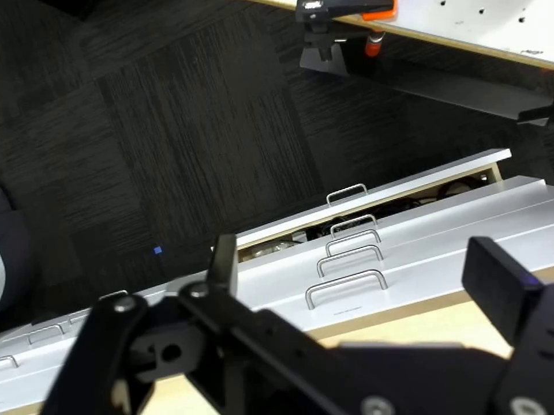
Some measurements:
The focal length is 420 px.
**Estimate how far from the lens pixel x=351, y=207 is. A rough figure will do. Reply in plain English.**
Its depth is about 3 feet.

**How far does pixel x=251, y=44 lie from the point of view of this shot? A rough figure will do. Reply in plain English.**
It's roughly 4 feet from the lens.

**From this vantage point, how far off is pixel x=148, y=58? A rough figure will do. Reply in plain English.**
Estimated at 5 feet.

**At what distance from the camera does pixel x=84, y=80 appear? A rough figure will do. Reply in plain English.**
Looks like 5 feet.

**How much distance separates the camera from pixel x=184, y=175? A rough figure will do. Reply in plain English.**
About 5 feet from the camera.

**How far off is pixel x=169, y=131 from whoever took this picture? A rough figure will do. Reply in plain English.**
About 5 feet.

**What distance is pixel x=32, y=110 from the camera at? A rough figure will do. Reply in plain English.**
About 5 feet.

